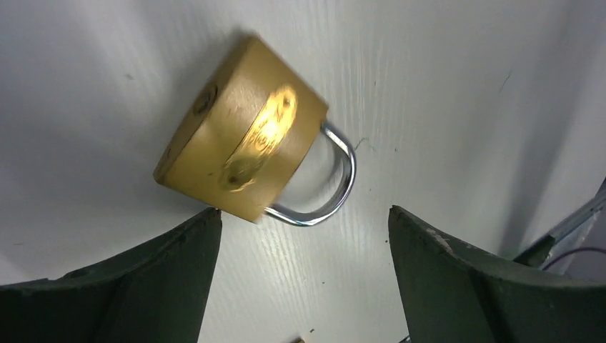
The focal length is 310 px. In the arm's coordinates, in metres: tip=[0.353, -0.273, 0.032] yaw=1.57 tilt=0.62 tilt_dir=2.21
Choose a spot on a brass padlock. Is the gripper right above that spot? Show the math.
Brass padlock: pixel (253, 123)
Spot straight below the gripper: (282, 187)
Gap right in the picture ≈ -0.021 m
Gap up in the picture ≈ 0.049 m
Picture right, in the arm's axes = (cos(yaw), sin(yaw)) = (cos(1.57), sin(1.57)) = (0.001, 1.000)
Picture up, in the arm's axes = (-sin(yaw), cos(yaw)) = (-1.000, 0.001)
Move = gap right · picture right + gap up · picture up = -0.021 · (0.001, 1.000) + 0.049 · (-1.000, 0.001) = (-0.049, -0.021) m
Target = tip + move = (0.353, -0.273) + (-0.049, -0.021) = (0.304, -0.294) m
Distance to move = √((-0.049)² + (-0.021)²) = 0.053 m
Lined up (within 0.02 m)? 0.053 ≥ 0.02, so no
